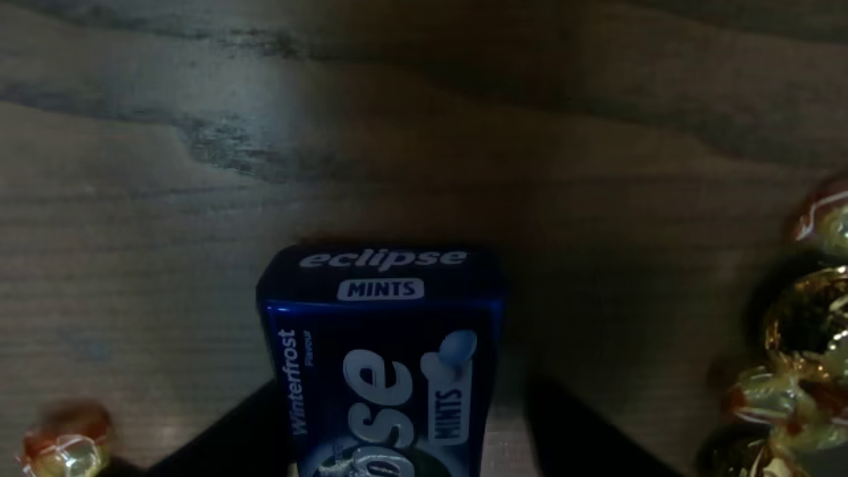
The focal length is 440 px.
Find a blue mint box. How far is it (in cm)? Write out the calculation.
Pixel: (382, 365)
Opposite edges: (273, 361), (494, 361)
Span in the image = 494 − 273 = 221 px
Physical span ≈ 3.5 cm
Distance = focal length × physical span ÷ span in the image = 440 × 3.5 ÷ 221 = 7.0 cm
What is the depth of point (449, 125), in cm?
7.7
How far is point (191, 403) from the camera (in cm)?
10.0
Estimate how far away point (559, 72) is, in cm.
7.4
